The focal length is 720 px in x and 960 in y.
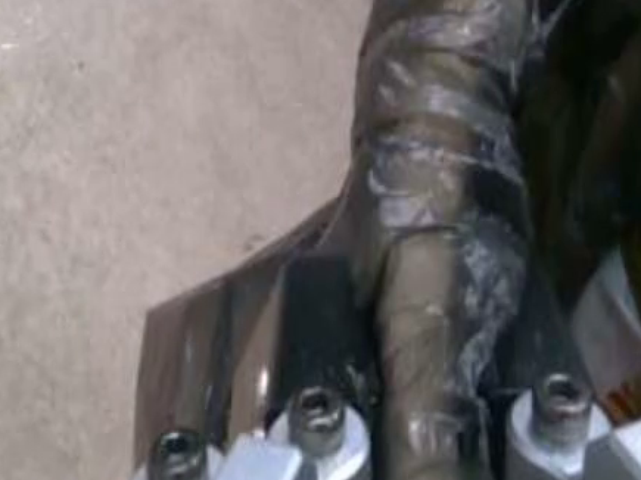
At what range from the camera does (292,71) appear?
0.68 metres

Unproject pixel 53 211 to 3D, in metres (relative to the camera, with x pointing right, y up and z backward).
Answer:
(-0.205, 0.017, -0.560)

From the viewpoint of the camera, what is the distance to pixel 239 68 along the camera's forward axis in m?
0.67

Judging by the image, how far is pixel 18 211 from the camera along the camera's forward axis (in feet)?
1.82

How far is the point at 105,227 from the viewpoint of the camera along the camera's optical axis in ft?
1.85

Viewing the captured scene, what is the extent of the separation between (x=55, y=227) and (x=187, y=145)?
121 millimetres

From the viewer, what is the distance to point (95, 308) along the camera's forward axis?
0.53 metres

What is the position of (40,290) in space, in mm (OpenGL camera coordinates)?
(-203, -28, -529)

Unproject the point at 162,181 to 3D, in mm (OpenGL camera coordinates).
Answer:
(-129, 36, -593)

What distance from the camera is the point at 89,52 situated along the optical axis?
25.18 inches

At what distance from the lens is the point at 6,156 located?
57.3 cm

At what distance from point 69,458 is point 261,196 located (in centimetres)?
21.8

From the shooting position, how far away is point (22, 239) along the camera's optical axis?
21.42 inches

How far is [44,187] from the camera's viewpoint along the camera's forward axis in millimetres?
568
